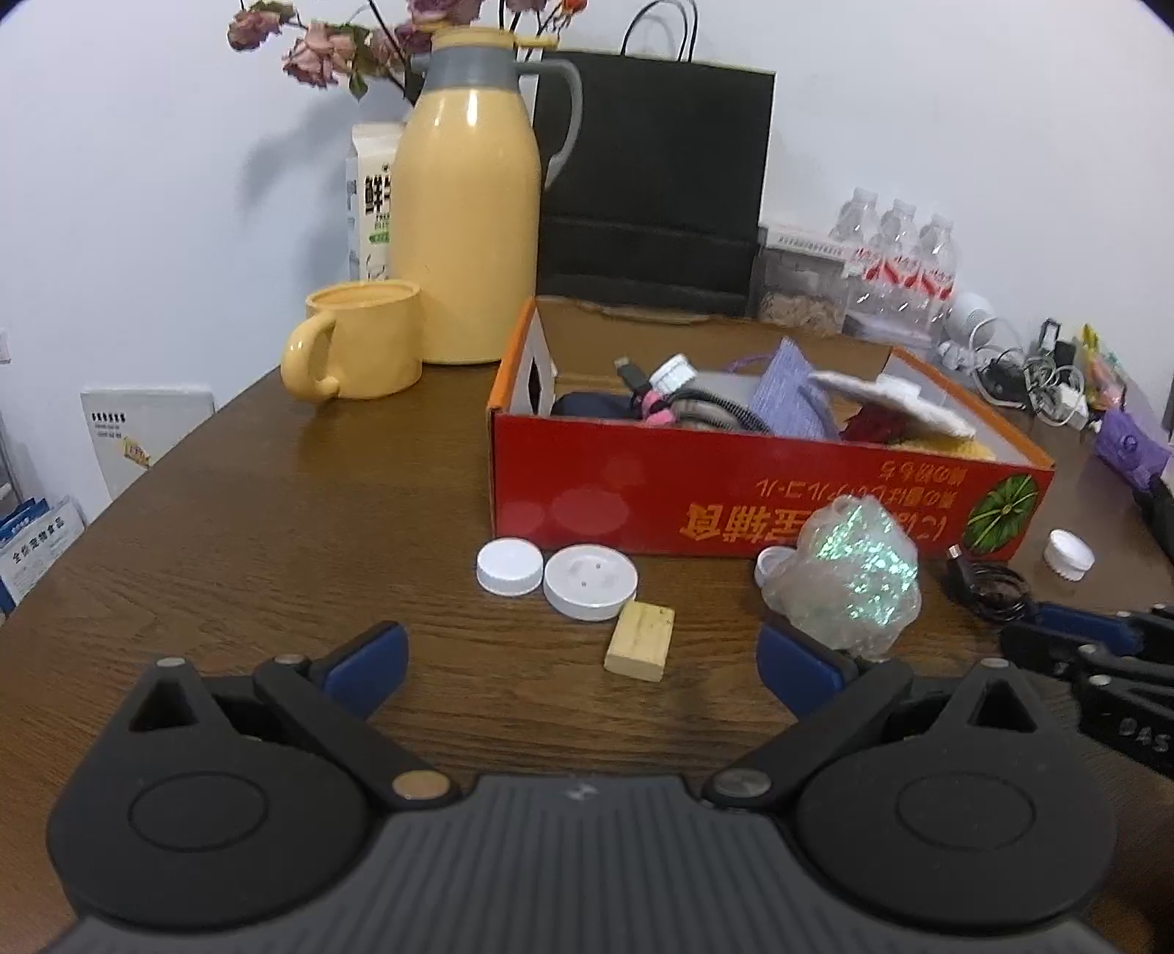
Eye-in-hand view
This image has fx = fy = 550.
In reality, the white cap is 3 centimetres wide.
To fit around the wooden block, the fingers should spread 2 centimetres.
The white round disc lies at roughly 23 centimetres from the camera.
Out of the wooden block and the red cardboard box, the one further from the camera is the red cardboard box.
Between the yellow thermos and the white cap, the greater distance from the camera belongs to the yellow thermos.
